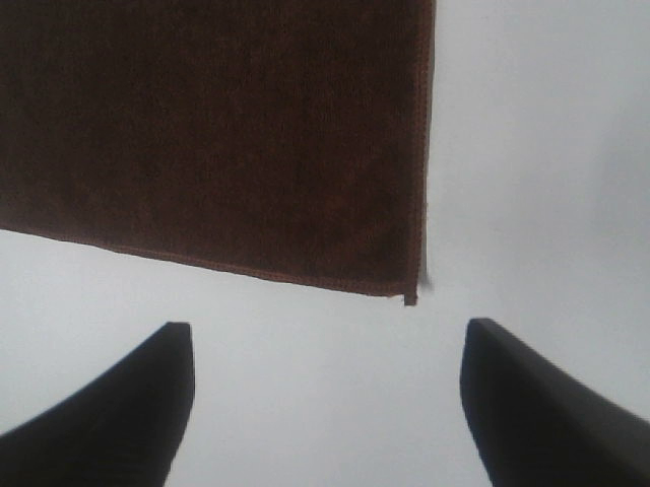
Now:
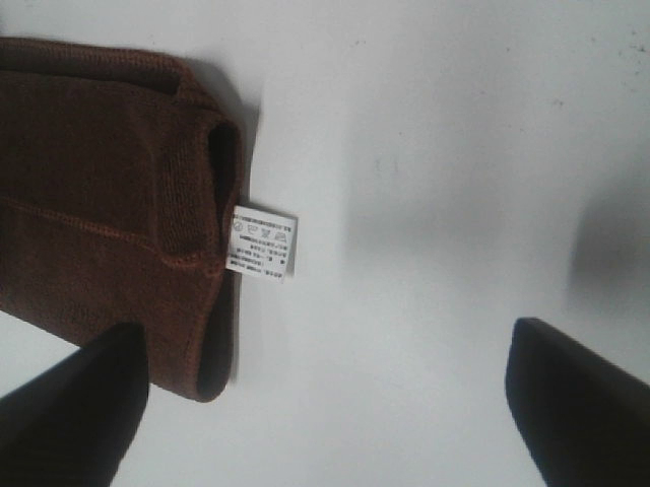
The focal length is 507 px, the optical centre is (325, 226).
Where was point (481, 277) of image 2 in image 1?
out of view
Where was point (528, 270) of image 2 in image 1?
out of view
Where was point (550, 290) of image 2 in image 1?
out of view
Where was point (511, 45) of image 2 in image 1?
out of view
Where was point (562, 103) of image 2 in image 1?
out of view
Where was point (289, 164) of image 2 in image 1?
out of view
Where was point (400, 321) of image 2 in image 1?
out of view
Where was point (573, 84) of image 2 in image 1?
out of view
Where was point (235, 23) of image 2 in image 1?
out of view
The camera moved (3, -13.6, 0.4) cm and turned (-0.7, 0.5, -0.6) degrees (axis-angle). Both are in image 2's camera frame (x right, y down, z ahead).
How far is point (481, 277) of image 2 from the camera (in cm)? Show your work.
In image 1: out of view, so can't triangulate
Estimated depth ≈ 15.7 cm
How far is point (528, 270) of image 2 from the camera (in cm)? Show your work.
In image 1: out of view, so can't triangulate
Estimated depth ≈ 15.0 cm
